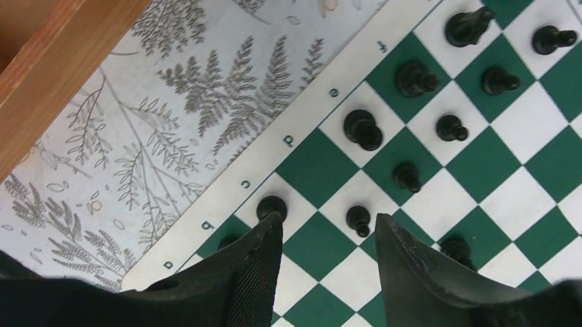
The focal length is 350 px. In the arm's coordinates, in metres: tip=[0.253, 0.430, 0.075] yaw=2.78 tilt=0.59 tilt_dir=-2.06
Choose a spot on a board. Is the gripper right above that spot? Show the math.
Board: pixel (550, 189)
Where the gripper would land: (321, 175)
Offset right in the picture ≈ 0.151 m
Offset up in the picture ≈ -0.014 m
Picture right, in the arm's axes = (cos(yaw), sin(yaw)) = (cos(2.78), sin(2.78)) = (-0.935, 0.354)
Picture up, in the arm's axes = (-sin(yaw), cos(yaw)) = (-0.354, -0.935)
Move = offset right × picture right + offset up × picture up = 0.151 × (-0.935, 0.354) + (-0.014) × (-0.354, -0.935) = (-0.136, 0.067) m
Goal = tip + move = (0.253, 0.430) + (-0.136, 0.067) = (0.117, 0.497) m
Length of the move = √((-0.136)² + 0.067²) = 0.152 m
Lined up (within 0.02 m)? 0.152 ≥ 0.02, so no
